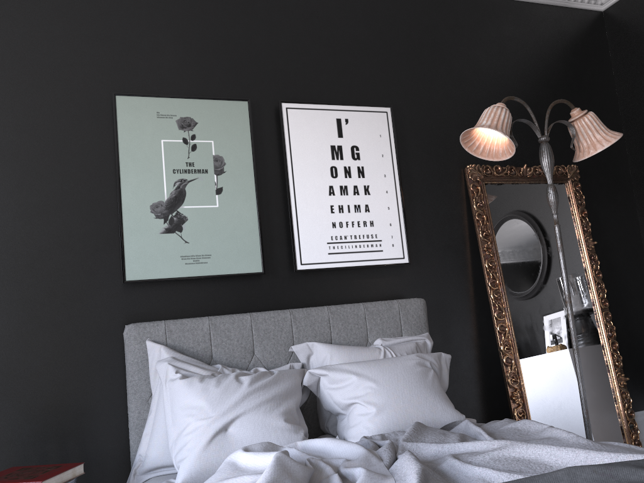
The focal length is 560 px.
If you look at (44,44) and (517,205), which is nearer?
(44,44)

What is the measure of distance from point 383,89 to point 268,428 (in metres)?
2.42

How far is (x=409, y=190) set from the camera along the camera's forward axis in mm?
3745

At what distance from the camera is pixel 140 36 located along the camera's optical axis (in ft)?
10.8

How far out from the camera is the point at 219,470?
1881 mm

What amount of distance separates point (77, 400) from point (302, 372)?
1179 mm

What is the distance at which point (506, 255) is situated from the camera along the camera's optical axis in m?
3.83

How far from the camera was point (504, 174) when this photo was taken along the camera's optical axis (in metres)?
3.96

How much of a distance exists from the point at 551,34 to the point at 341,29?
1807 mm

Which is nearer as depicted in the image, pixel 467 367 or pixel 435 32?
pixel 467 367

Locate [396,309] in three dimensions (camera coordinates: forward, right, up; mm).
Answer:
(3403, 455, -345)

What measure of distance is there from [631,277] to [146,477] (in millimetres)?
3721

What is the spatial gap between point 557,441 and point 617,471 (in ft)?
1.84

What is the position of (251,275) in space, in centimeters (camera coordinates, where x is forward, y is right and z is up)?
(324, -41, -13)

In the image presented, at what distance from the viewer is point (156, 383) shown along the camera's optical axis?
281 centimetres

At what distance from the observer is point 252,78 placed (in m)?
3.49

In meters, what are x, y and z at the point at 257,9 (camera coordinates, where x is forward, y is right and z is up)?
(3.57, -0.41, 1.56)

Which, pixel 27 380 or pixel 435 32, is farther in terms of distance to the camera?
pixel 435 32

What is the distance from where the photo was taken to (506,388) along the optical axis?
11.8 feet

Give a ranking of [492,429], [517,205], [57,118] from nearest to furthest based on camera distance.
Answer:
1. [492,429]
2. [57,118]
3. [517,205]

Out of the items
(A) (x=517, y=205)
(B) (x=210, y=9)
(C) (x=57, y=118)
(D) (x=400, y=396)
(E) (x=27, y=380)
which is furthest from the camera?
(A) (x=517, y=205)

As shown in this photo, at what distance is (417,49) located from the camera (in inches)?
155

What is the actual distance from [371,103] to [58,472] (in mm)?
2789
